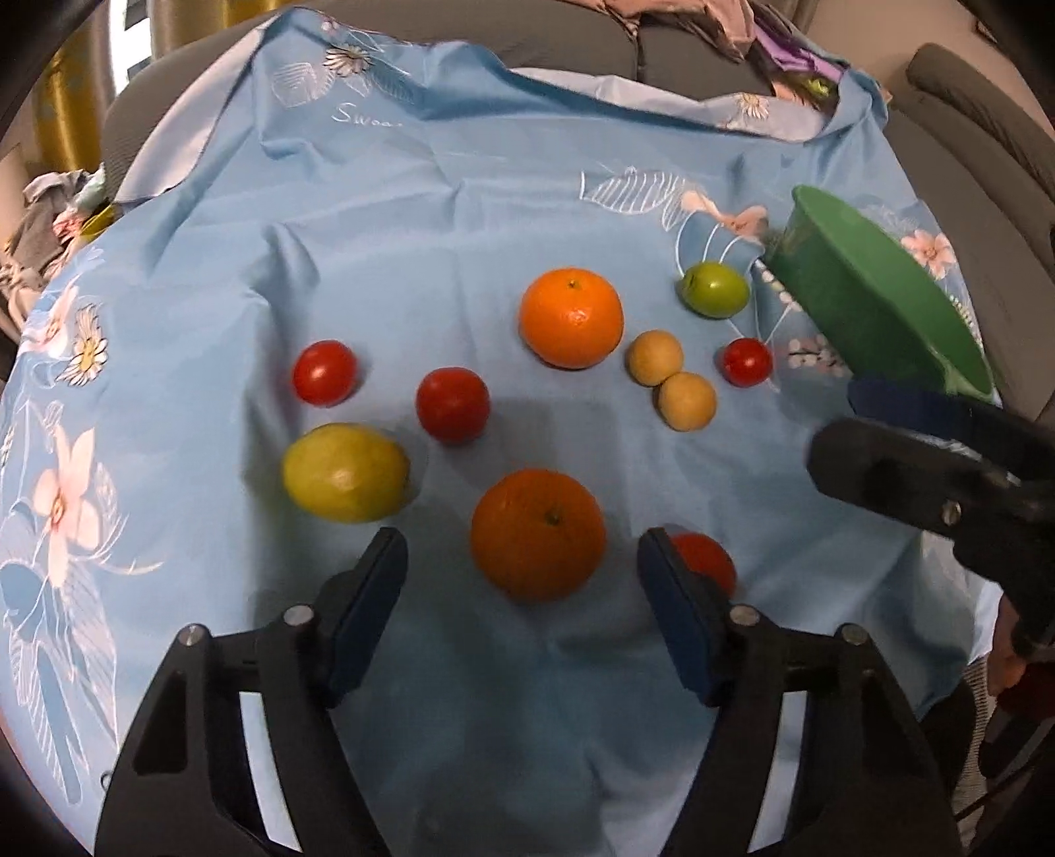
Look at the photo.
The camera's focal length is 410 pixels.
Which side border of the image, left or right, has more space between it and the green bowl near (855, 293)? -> Left
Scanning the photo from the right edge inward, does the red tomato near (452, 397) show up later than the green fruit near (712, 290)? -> Yes
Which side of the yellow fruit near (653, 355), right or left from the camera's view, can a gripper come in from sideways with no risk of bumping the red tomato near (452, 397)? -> Right
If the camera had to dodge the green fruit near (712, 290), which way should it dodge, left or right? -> Left
